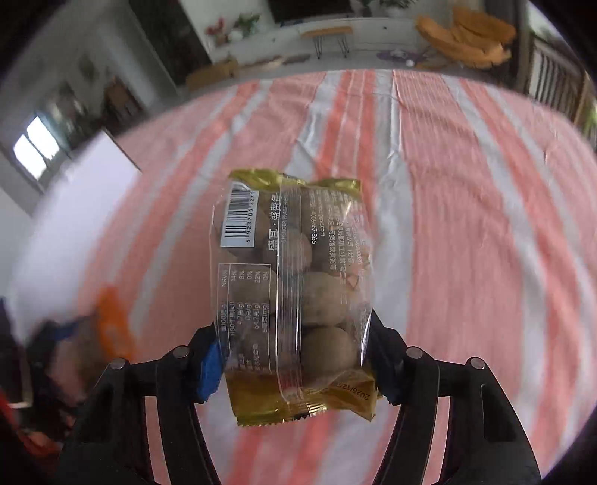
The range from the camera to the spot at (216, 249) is 3.7 inches.
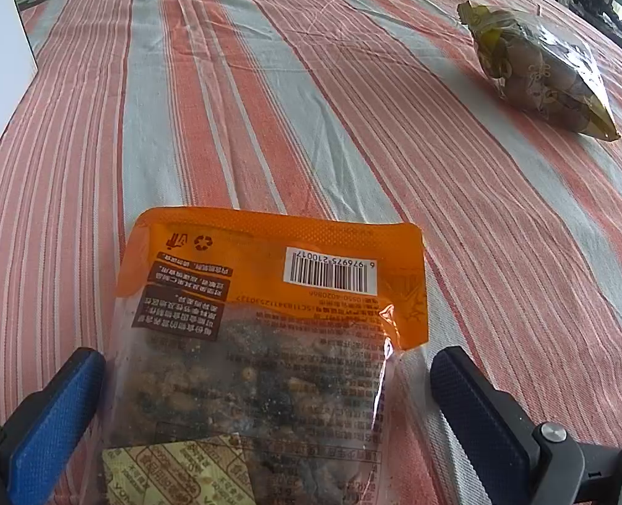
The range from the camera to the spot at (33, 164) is 6.0 inches.
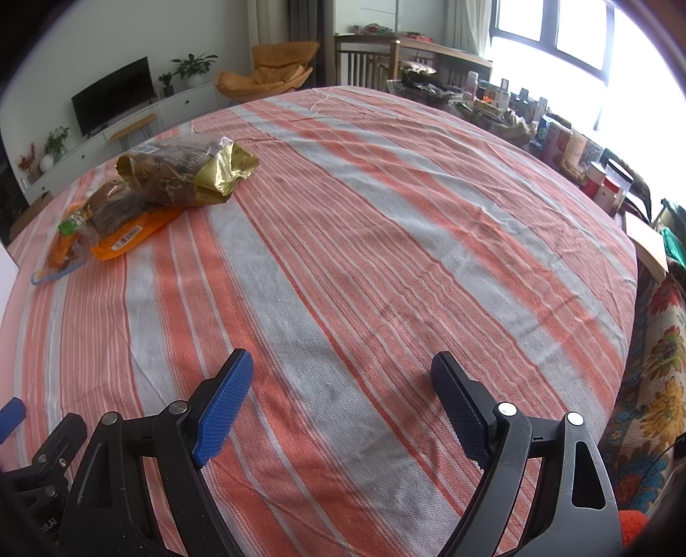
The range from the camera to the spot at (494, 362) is 4.5 inches.
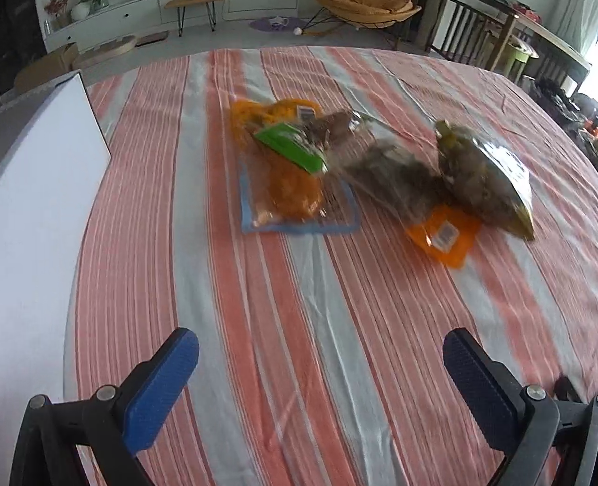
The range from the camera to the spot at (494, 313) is 6.9 inches.
